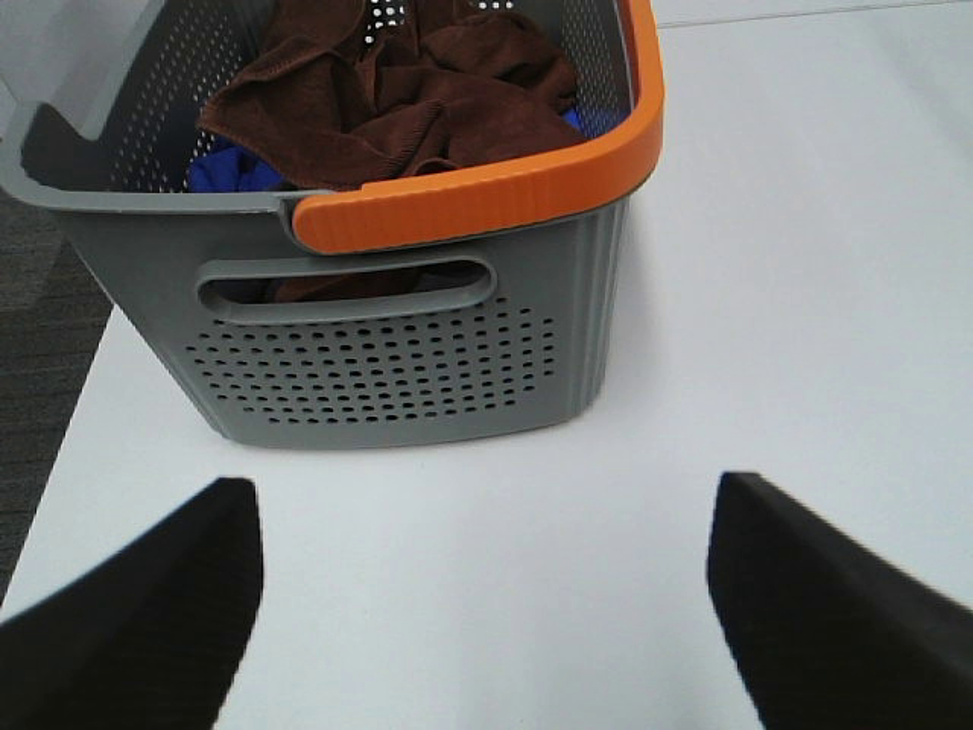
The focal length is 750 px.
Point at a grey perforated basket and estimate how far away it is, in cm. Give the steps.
Position in the image: (497, 353)
Endpoints: (50, 106), (583, 407)
Span in pixels = √((583 - 50)² + (407 - 106)²) = 612 px
Actual span ≈ 29.1 cm
Distance = focal length · actual span / span in pixels = 750 · 29.1 / 612 = 35.7 cm
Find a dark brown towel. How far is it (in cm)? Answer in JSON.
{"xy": [458, 87], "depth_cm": 48.0}
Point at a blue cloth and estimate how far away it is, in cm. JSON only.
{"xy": [231, 168], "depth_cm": 46.0}
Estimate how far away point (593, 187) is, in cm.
27.5
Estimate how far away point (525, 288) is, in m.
0.320
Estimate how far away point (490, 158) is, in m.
0.444
